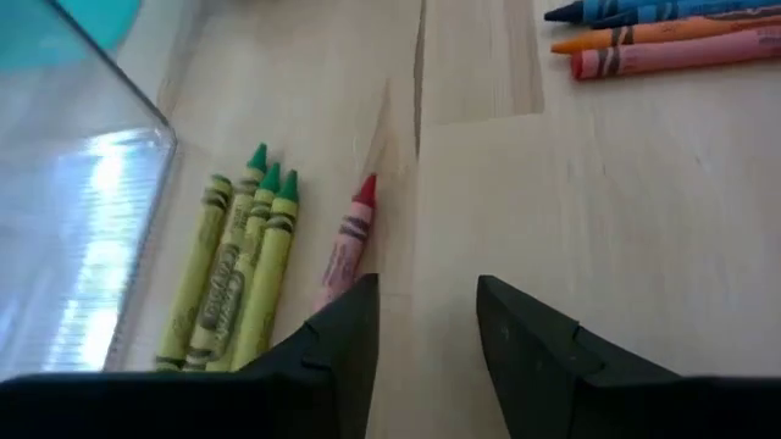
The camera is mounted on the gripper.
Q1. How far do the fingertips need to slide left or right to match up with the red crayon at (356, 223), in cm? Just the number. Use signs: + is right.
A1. -2.2

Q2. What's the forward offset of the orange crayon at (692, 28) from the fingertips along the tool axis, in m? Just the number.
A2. 0.043

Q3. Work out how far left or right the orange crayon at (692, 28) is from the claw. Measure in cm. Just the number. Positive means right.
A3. +8.6

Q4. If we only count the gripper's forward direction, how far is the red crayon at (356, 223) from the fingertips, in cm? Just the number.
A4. 2.6

